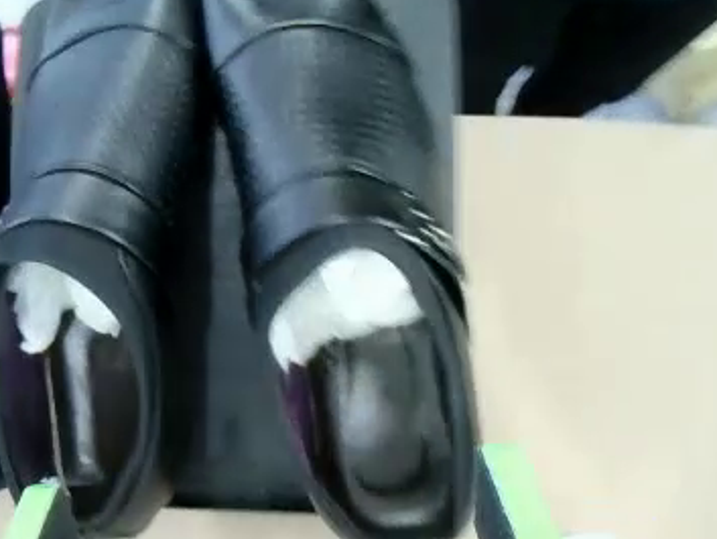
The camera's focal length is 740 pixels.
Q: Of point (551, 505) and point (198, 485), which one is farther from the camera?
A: point (551, 505)
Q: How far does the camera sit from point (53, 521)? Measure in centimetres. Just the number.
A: 12.2
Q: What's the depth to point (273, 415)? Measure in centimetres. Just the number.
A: 33.2
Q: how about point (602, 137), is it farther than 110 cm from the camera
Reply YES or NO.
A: NO
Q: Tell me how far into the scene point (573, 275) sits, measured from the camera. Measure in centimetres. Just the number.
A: 41.4
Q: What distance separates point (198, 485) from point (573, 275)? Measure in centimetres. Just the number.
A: 23.7
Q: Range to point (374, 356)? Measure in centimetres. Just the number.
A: 25.4
